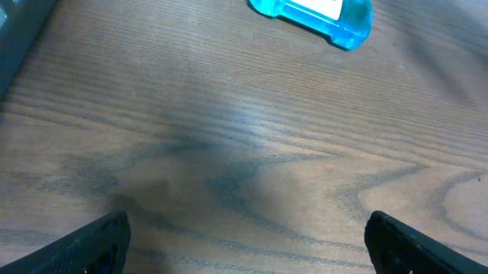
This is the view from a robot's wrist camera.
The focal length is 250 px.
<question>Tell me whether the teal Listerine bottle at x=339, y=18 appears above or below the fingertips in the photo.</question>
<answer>The teal Listerine bottle at x=339, y=18 appears above the fingertips in the photo.</answer>
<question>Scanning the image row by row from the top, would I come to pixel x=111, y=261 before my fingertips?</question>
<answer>No.</answer>
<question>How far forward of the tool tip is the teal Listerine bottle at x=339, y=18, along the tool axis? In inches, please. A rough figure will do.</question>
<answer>8 in more.</answer>
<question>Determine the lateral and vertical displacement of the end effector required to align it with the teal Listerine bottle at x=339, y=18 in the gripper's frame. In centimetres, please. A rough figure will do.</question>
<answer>You'd move 10 cm to the right and 7 cm up.</answer>
